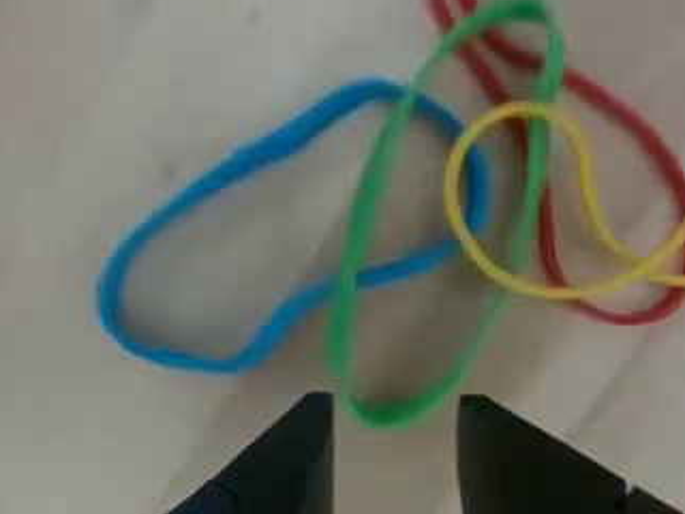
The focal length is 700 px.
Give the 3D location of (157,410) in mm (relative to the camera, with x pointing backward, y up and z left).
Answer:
(-124, -28, 34)

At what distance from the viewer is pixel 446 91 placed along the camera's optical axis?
124 mm

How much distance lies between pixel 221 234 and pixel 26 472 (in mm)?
57

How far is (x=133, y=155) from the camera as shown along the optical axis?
4.75 inches

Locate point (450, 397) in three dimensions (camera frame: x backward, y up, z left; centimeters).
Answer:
(-12.8, -2.6, -2.0)

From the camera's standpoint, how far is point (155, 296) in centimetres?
12.2

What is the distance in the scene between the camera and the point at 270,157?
122mm

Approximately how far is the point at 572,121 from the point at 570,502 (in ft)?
0.25

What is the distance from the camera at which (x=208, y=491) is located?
71 millimetres

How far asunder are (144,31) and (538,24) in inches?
2.67

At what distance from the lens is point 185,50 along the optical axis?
0.395 ft

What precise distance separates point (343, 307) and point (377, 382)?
0.01 meters

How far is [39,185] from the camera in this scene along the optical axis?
0.392 feet

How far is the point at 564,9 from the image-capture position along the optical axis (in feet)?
0.41

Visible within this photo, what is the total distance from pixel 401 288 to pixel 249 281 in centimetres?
2.7

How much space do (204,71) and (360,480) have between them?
7.9 cm

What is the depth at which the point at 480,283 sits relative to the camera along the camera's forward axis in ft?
0.42

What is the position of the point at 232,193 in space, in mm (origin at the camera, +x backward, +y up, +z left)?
(-122, 11, 20)
